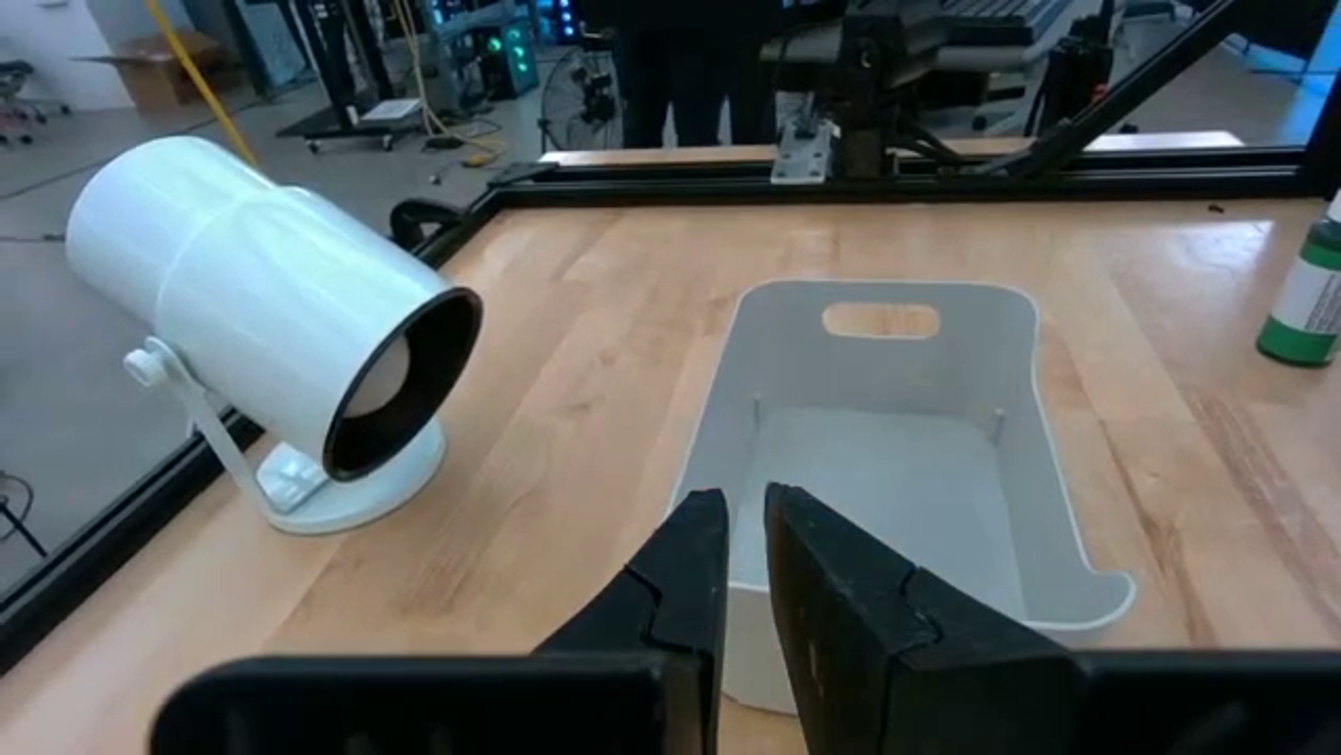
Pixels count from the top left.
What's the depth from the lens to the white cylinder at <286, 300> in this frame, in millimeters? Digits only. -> 283
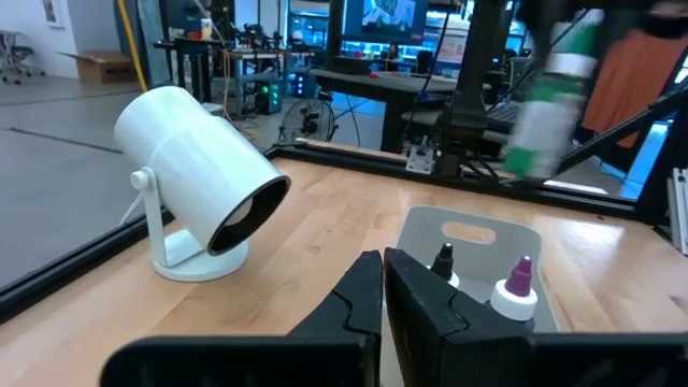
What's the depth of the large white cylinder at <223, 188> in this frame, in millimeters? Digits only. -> 313
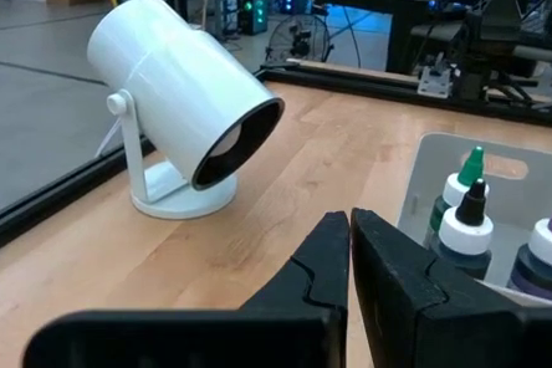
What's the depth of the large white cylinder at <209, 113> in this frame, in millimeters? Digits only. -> 316
